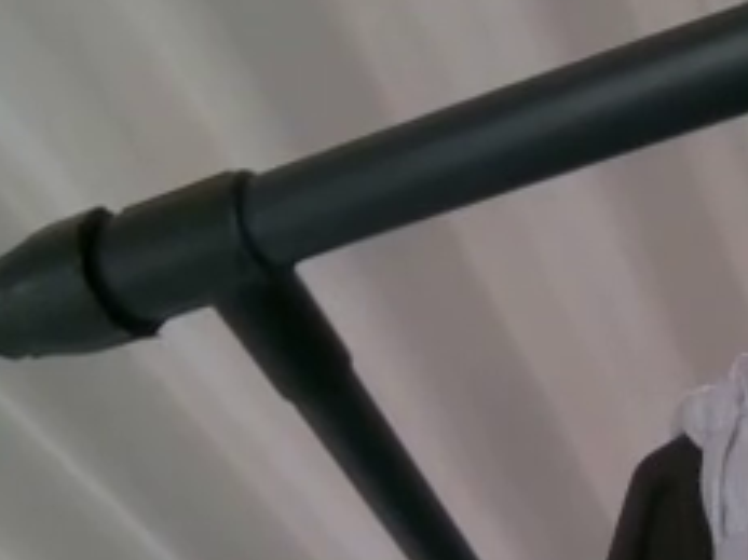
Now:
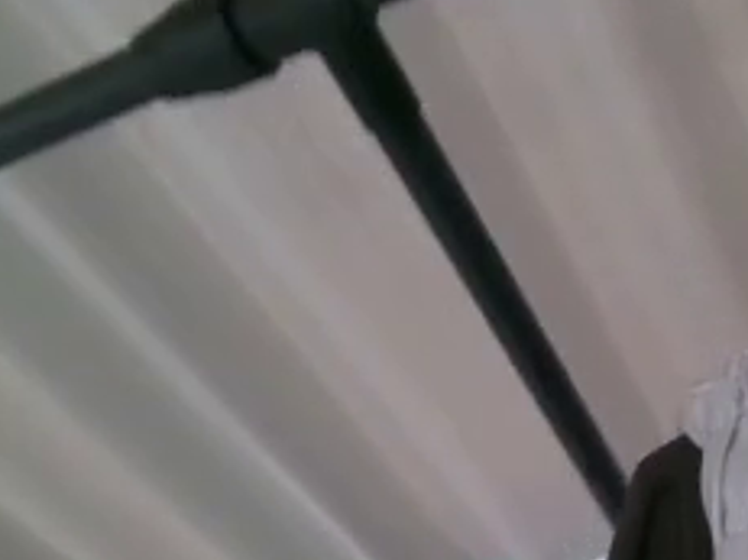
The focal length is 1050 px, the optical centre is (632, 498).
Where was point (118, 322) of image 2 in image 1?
[27, 420]
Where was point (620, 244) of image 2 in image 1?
[583, 354]
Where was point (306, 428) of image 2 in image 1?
[235, 532]
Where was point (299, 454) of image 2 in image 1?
[228, 559]
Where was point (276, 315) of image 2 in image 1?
[206, 416]
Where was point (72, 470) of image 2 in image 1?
out of view
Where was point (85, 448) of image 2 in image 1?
out of view
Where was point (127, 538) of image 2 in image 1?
out of view
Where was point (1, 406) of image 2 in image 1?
out of view
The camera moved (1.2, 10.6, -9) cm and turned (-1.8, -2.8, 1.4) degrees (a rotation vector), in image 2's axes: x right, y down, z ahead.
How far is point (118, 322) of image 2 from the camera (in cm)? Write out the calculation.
In image 1: (27, 420)
Lens distortion: small
With the camera's turn undone = (27, 420) rotated by (1.8, 2.8, -1.4) degrees = (90, 403)
Disparity in y = 403 - 322 = 81 px
Pixels from centre = 403 - 498 = -95 px
Depth = (focal length * move down - pixels from centre * move ahead) / disparity = (1050 * 10.6 - (-95) * (-9)) / 81 = (11130 - 855) / 81 = 10275 / 81 = 126.9 cm
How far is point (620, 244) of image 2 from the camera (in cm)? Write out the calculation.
In image 1: (583, 354)
Lens distortion: small
With the camera's turn undone = (583, 354) rotated by (1.8, 2.8, -1.4) degrees = (630, 321)
Disparity in y = 321 - 244 = 77 px
Pixels from centre = 321 - 498 = -177 px
Depth = (focal length * move down - pixels from centre * move ahead) / disparity = (1050 * 10.6 - (-177) * (-9)) / 77 = (11130 - 1593) / 77 = 9537 / 77 = 123.9 cm
